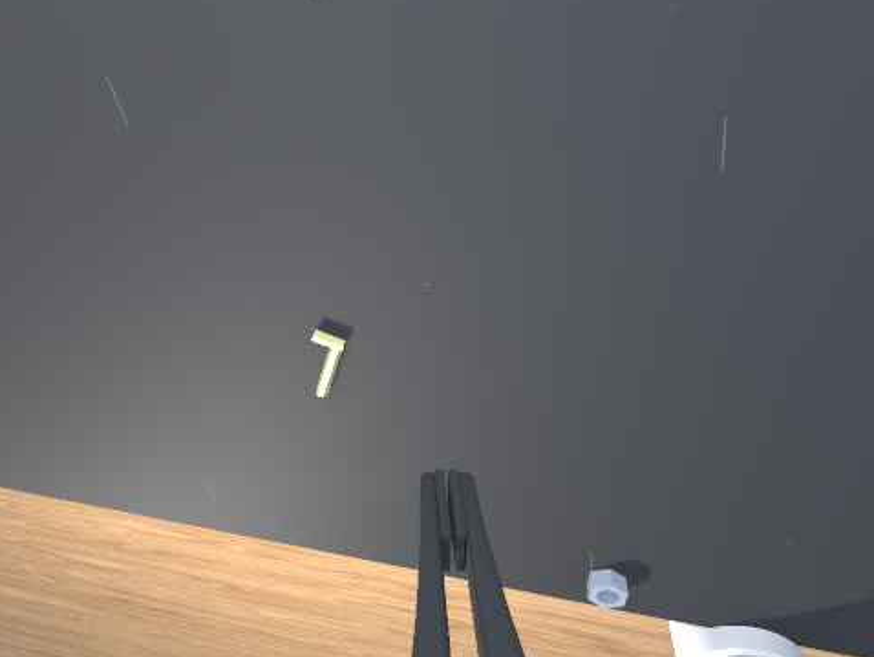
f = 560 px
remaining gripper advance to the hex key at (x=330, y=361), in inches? 8.5 in
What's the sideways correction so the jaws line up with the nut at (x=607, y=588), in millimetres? 140 mm right
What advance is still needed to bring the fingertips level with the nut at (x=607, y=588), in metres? 0.200 m
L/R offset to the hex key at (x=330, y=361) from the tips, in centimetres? 5.6 cm left
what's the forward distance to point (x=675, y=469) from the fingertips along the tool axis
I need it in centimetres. 18.9 cm
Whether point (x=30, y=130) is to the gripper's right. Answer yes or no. No
